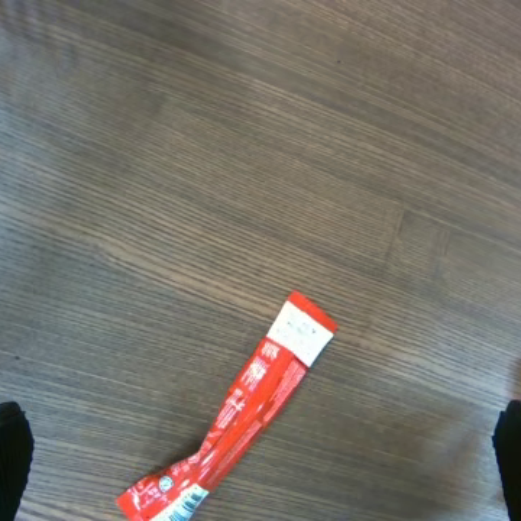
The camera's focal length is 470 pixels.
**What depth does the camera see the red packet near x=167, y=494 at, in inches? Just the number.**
9.4

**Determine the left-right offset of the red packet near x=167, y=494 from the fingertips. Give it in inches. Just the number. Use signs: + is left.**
2.0

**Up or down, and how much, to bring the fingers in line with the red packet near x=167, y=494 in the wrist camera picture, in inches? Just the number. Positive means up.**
-5.5

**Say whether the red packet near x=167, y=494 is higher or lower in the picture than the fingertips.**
lower

